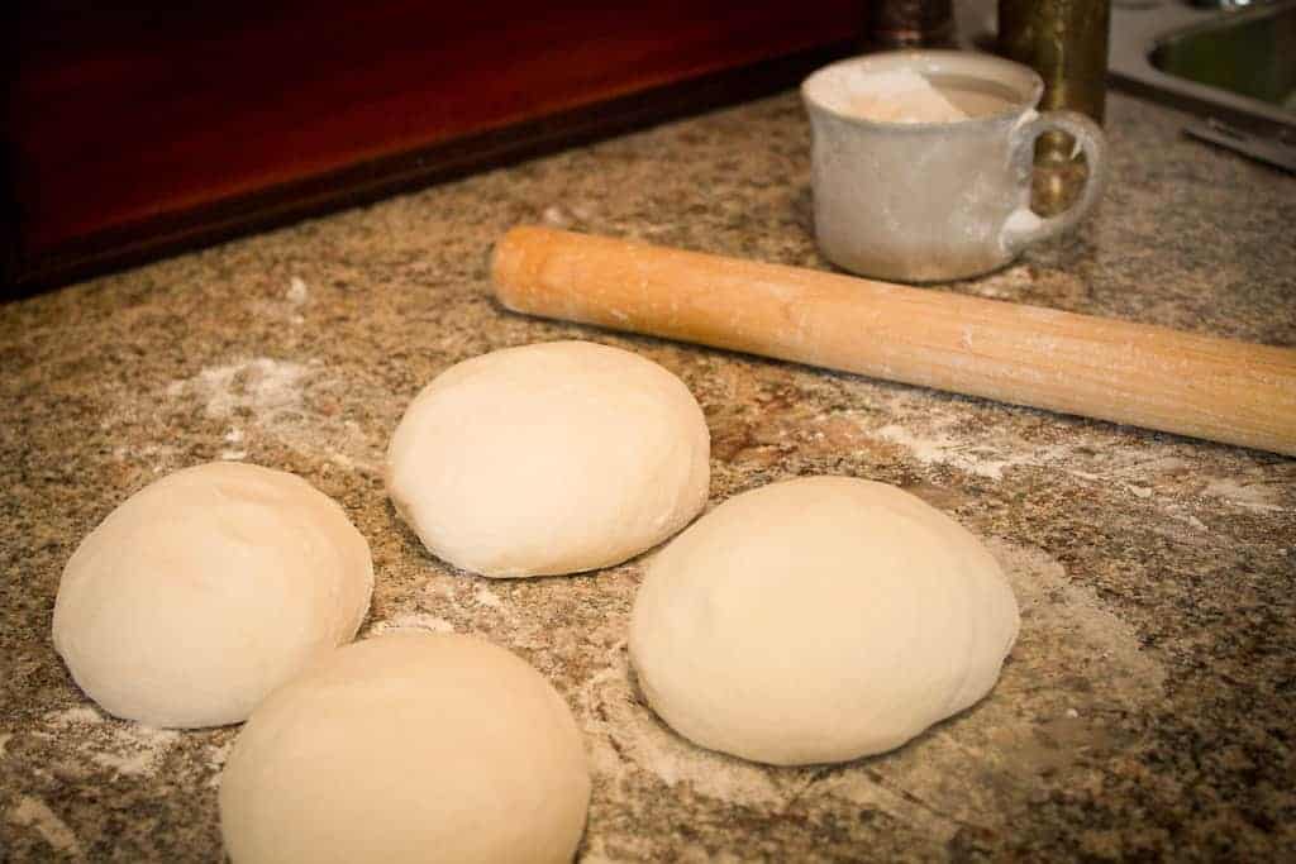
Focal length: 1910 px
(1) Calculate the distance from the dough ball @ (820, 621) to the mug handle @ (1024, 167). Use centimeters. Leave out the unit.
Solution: 25.8
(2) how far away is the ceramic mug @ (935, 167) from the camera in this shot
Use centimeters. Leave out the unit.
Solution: 75.9
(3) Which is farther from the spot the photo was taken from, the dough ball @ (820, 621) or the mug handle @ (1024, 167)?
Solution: mug handle
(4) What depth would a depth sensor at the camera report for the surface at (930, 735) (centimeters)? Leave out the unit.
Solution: 61.0
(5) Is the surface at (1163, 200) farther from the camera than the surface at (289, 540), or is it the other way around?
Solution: surface at (1163, 200)
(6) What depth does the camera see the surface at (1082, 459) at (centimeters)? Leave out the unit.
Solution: 70.4
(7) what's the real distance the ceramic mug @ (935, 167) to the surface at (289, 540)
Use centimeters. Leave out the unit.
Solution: 29.6
